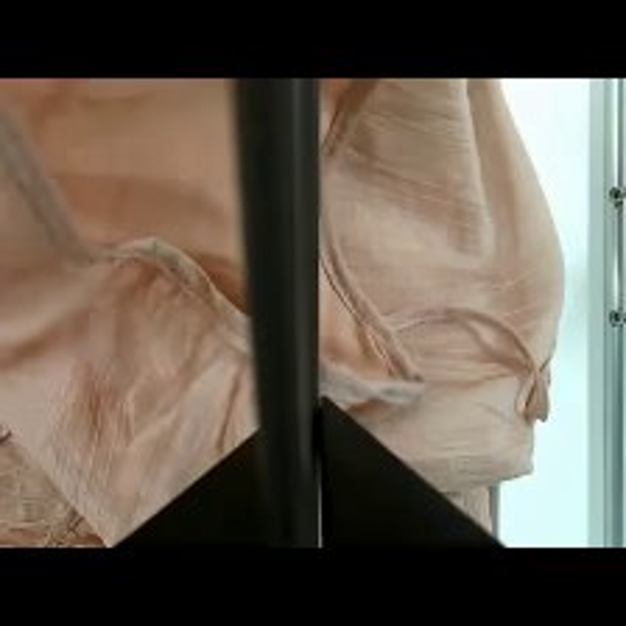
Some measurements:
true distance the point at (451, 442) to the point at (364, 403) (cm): 3.8
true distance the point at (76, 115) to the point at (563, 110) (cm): 25.1
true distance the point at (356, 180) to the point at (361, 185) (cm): 0.3
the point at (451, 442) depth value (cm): 25.8
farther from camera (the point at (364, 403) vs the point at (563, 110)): point at (563, 110)
